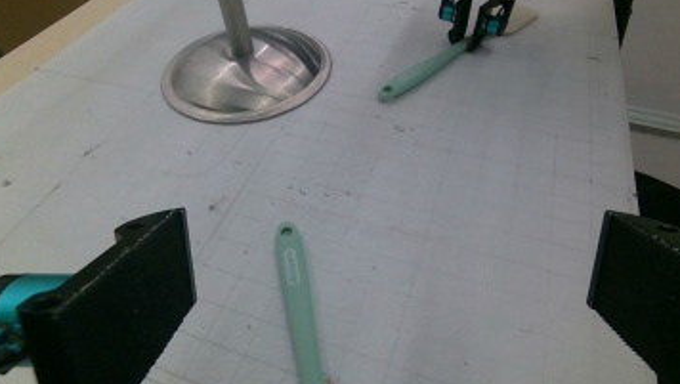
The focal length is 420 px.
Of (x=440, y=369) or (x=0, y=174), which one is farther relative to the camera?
(x=0, y=174)

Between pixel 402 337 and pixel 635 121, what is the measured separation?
1264 mm

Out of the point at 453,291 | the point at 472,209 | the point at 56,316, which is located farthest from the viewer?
the point at 472,209

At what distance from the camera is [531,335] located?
0.208 m

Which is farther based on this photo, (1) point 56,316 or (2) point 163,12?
(2) point 163,12

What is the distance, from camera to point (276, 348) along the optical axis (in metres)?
0.211

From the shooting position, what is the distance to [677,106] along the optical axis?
1141 mm

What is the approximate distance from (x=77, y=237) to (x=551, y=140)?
327mm

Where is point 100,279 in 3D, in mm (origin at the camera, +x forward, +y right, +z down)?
(67, -38, 14)

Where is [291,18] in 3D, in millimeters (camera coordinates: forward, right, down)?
(429, -49, -178)

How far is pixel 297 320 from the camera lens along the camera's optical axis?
214 millimetres

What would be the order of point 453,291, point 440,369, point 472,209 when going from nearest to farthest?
1. point 440,369
2. point 453,291
3. point 472,209

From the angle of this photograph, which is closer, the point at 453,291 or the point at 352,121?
the point at 453,291

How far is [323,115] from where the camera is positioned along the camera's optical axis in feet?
1.073

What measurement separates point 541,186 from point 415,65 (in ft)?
0.481

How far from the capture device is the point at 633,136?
1.139 meters

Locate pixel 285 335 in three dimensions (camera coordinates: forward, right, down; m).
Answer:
(0.215, -0.028, 0.075)

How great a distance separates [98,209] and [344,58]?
0.234 meters

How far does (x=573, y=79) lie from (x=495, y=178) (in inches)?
5.57

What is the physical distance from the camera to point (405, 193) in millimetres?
272

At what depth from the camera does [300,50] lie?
0.379 m

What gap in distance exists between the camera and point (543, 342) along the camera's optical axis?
0.205 m

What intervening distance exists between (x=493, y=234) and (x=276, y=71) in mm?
225
